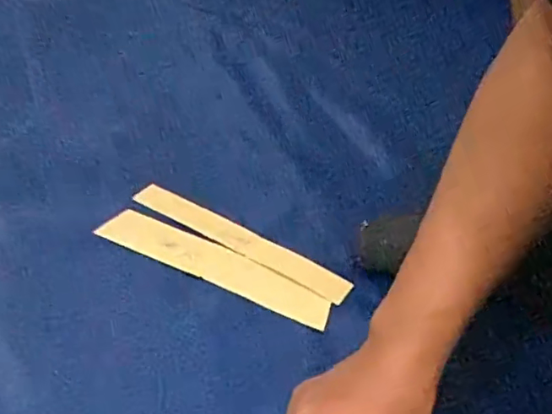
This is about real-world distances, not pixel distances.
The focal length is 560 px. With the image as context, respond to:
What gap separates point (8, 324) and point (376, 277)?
0.343 m

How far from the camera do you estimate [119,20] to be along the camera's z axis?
1.073 metres

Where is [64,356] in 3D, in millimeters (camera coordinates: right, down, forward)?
(-191, 135, 510)

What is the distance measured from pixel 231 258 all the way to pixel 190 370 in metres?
0.112

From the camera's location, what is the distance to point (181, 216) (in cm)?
58.4

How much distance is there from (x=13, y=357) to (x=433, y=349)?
367 millimetres

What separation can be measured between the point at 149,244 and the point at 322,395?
269 millimetres

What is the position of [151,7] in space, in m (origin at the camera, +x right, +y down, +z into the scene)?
(-0.235, -0.378, 1.074)

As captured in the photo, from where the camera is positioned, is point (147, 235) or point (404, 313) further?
point (147, 235)

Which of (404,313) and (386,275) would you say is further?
(386,275)

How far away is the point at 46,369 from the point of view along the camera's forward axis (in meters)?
0.504

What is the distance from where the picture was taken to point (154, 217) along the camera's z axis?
582 millimetres

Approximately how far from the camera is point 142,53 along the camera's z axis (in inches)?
42.14

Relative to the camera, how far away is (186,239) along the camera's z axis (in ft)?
1.836

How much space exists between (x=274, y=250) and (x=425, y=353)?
0.241m

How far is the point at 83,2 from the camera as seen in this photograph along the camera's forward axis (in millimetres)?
1086

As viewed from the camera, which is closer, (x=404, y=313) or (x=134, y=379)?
(x=404, y=313)

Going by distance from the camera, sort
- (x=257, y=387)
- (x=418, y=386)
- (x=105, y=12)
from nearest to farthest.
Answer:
(x=418, y=386) → (x=257, y=387) → (x=105, y=12)

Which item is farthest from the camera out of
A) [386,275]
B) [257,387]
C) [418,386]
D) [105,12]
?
[105,12]

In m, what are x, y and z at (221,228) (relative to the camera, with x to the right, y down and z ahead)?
(-0.055, 0.021, 0.570)

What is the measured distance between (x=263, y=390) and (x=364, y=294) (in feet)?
0.425

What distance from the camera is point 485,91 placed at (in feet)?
1.147

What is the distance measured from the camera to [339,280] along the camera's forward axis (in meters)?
0.532
